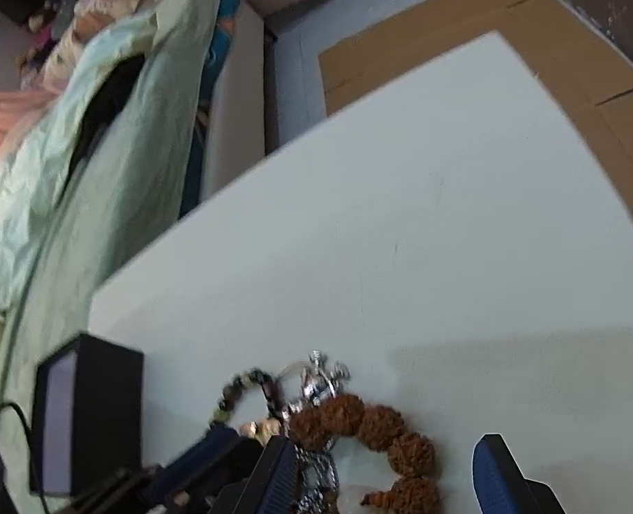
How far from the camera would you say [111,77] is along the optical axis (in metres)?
0.716

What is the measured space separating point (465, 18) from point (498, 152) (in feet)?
3.277

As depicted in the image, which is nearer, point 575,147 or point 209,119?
point 575,147

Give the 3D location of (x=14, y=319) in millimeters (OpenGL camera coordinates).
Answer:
(-573, -81, -653)

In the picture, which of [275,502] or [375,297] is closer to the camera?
[275,502]

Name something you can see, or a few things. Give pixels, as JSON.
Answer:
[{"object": "brown bracelet", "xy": [409, 456]}]

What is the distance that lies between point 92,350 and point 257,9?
60.10 inches

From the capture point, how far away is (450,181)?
201mm

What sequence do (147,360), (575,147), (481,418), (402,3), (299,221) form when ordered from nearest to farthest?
(481,418) < (575,147) < (299,221) < (147,360) < (402,3)

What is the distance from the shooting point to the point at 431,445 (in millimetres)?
146

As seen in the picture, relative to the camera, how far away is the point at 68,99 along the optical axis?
2.381 ft

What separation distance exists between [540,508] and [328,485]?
12.0cm

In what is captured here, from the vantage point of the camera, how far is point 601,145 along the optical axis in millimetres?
594

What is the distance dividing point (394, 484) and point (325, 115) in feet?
3.401

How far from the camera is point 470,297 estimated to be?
16.9cm

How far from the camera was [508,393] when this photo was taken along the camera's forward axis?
142 mm

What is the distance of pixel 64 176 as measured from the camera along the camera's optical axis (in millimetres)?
706

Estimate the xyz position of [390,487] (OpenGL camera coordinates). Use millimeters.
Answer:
(29, -93, -154)
